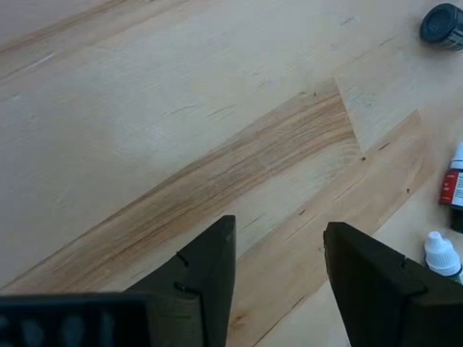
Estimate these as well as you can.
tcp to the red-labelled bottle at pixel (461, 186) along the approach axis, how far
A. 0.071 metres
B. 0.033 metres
A. 0.071 metres
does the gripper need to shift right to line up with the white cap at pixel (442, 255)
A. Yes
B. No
A. Yes
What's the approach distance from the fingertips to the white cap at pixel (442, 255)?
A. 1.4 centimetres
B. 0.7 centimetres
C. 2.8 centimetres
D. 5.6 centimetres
D. 5.6 centimetres
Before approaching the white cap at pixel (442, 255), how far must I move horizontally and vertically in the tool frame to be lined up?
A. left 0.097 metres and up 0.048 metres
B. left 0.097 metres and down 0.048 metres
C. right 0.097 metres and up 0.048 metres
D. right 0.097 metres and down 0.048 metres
D. right 0.097 metres and down 0.048 metres
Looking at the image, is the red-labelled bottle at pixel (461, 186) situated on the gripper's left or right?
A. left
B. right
B. right
